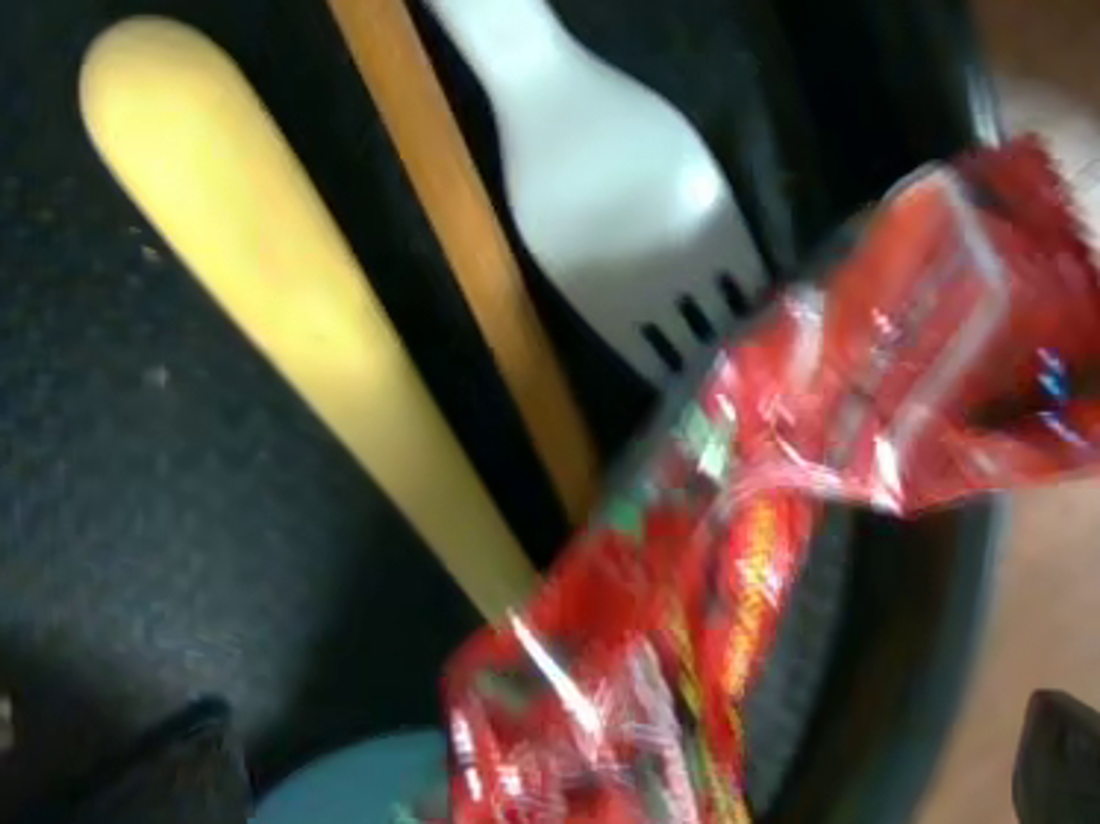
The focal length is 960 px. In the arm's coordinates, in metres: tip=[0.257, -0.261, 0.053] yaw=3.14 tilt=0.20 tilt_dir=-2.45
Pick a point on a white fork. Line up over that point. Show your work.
White fork: at (577, 142)
Going straight down, the gripper lands at: (612, 667)
Error right in the image ≈ -0.001 m
Error up in the image ≈ 0.055 m
Image right, in the arm's axes = (cos(yaw), sin(yaw)) = (cos(3.14), sin(3.14)) = (-1.000, 0.002)
Image up, in the arm's axes = (-sin(yaw), cos(yaw)) = (-0.002, -1.000)
Move = error right × image right + error up × image up = -0.001 × (-1.000, 0.002) + 0.055 × (-0.002, -1.000) = (0.001, -0.055) m
Target = tip + move = (0.257, -0.261) + (0.001, -0.055) = (0.258, -0.316) m
Length of the move = √(0.001² + (-0.055)²) = 0.055 m
Lined up already (within 0.02 m)? 0.055 ≥ 0.02, so no
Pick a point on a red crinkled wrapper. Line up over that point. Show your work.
Red crinkled wrapper: at (798, 495)
Going straight down, the gripper lands at: (612, 667)
Error right in the image ≈ 0.024 m
Error up in the image ≈ 0.014 m
Image right, in the arm's axes = (cos(yaw), sin(yaw)) = (cos(3.14), sin(3.14)) = (-1.000, 0.002)
Image up, in the arm's axes = (-sin(yaw), cos(yaw)) = (-0.002, -1.000)
Move = error right × image right + error up × image up = 0.024 × (-1.000, 0.002) + 0.014 × (-0.002, -1.000) = (-0.024, -0.014) m
Target = tip + move = (0.257, -0.261) + (-0.024, -0.014) = (0.233, -0.275) m
Length of the move = √((-0.024)² + (-0.014)²) = 0.028 m
Lined up already (within 0.02 m)? 0.028 ≥ 0.02, so no
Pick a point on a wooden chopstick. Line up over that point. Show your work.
Wooden chopstick: at (430, 201)
Going straight down, the gripper lands at: (612, 667)
Error right in the image ≈ -0.019 m
Error up in the image ≈ 0.048 m
Image right, in the arm's axes = (cos(yaw), sin(yaw)) = (cos(3.14), sin(3.14)) = (-1.000, 0.002)
Image up, in the arm's axes = (-sin(yaw), cos(yaw)) = (-0.002, -1.000)
Move = error right × image right + error up × image up = -0.019 × (-1.000, 0.002) + 0.048 × (-0.002, -1.000) = (0.019, -0.048) m
Target = tip + move = (0.257, -0.261) + (0.019, -0.048) = (0.276, -0.309) m
Length of the move = √(0.019² + (-0.048)²) = 0.052 m
Lined up already (within 0.02 m)? 0.052 ≥ 0.02, so no
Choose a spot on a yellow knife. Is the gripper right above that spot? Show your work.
Yellow knife: at (283, 289)
Going straight down, the gripper lands at: (612, 667)
Error right in the image ≈ -0.039 m
Error up in the image ≈ 0.037 m
Image right, in the arm's axes = (cos(yaw), sin(yaw)) = (cos(3.14), sin(3.14)) = (-1.000, 0.002)
Image up, in the arm's axes = (-sin(yaw), cos(yaw)) = (-0.002, -1.000)
Move = error right × image right + error up × image up = -0.039 × (-1.000, 0.002) + 0.037 × (-0.002, -1.000) = (0.039, -0.037) m
Target = tip + move = (0.257, -0.261) + (0.039, -0.037) = (0.296, -0.298) m
Length of the move = √(0.039² + (-0.037)²) = 0.054 m
Lined up (within 0.02 m)? 0.054 ≥ 0.02, so no
